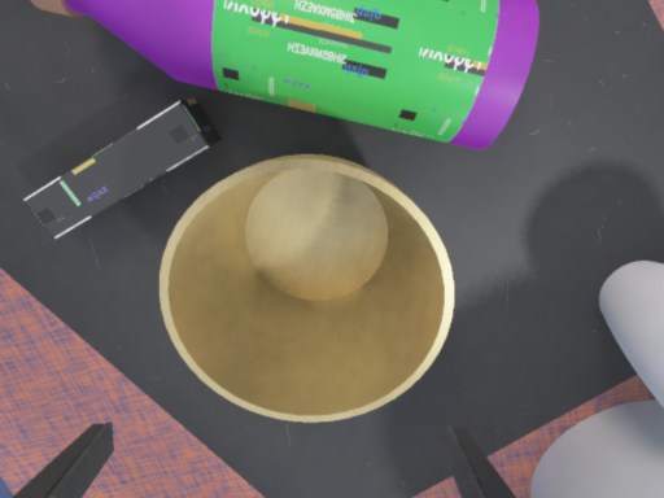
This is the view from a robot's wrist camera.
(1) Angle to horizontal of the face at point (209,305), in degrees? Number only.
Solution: 80
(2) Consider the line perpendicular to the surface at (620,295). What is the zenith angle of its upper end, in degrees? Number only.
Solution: 78
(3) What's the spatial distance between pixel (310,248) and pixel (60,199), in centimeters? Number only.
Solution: 12.4
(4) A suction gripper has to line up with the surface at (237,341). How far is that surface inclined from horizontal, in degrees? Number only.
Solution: 81
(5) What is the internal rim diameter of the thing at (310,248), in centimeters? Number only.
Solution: 10.5
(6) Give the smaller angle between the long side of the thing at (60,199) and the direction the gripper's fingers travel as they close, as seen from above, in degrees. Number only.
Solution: 31
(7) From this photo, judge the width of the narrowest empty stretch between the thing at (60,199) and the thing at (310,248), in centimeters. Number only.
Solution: 2.2
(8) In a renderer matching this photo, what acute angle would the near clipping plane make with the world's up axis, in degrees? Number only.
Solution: 69
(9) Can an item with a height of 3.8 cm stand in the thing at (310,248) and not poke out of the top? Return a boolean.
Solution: True
